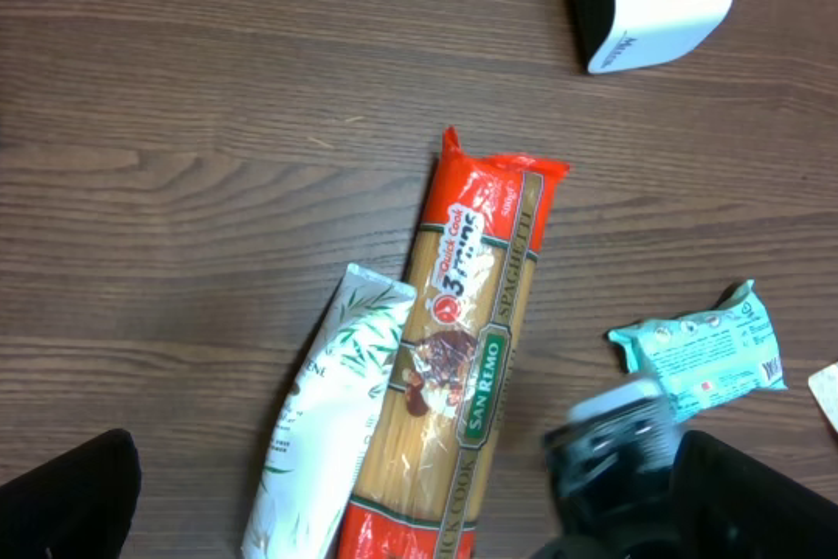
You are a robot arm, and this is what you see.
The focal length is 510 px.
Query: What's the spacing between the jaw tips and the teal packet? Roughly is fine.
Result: About 0.34 metres.
